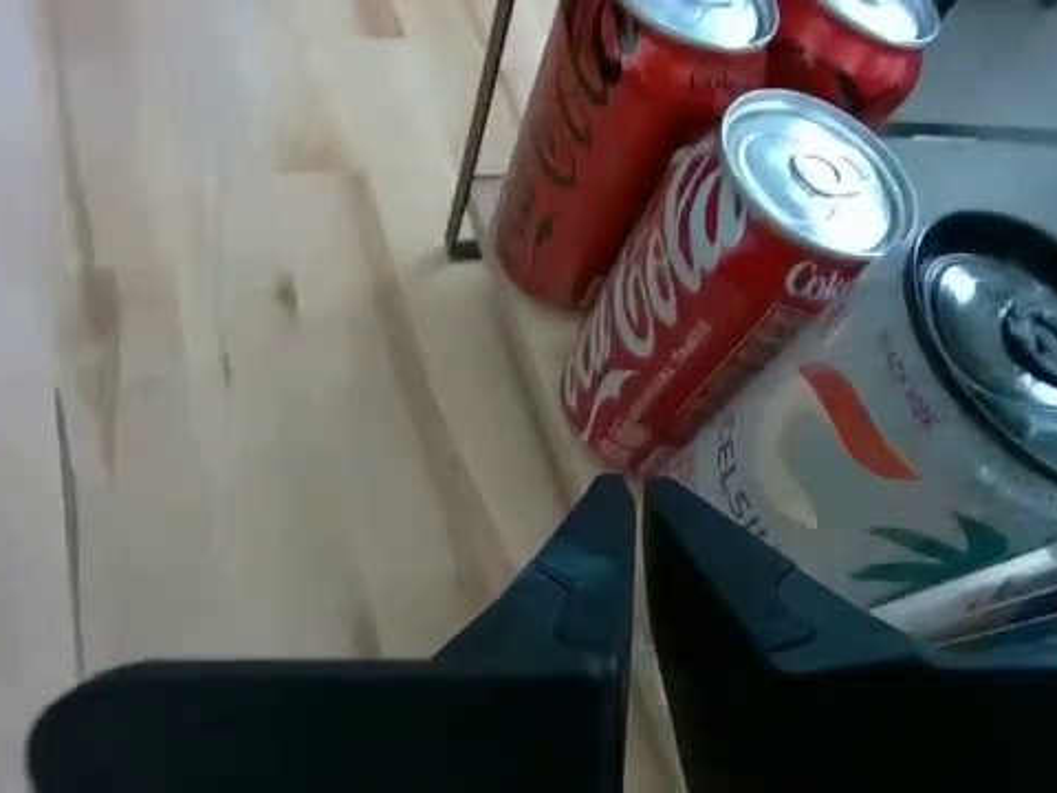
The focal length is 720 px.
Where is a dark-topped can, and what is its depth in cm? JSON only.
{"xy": [963, 421], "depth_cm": 12.1}
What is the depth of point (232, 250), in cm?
30.5
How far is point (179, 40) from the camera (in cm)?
35.2
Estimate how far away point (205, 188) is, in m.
0.32
